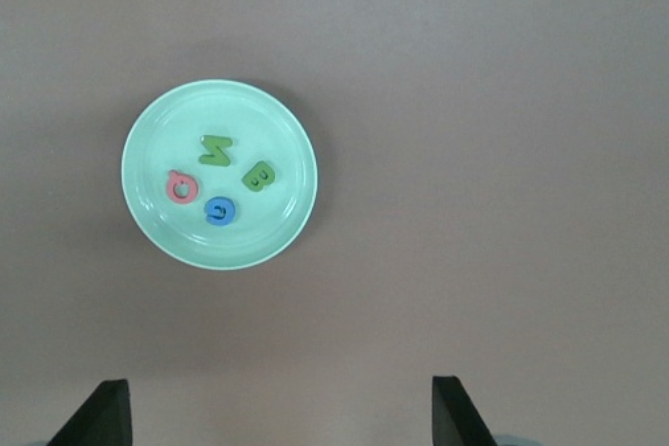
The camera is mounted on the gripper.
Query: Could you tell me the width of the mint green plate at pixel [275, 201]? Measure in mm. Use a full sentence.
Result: The span of the mint green plate at pixel [275, 201] from edge to edge is 196 millimeters.
